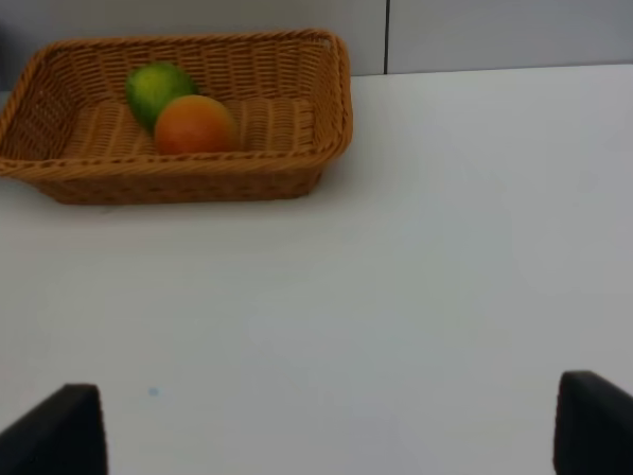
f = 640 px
[request] Find the distance between the spot at (366, 294) and the spot at (454, 362). (Unit: metres)
[reply] Around 0.081m.
[request] Looking at this photo, would you say the spot at (514, 188) is nearer to the camera than the spot at (454, 362)? Write 1 for yes and 0 for no.
[reply] 0
[request] Give the depth of the spot at (366, 294) relative to the camera. (Unit: metres)
[reply] 0.478m or so.
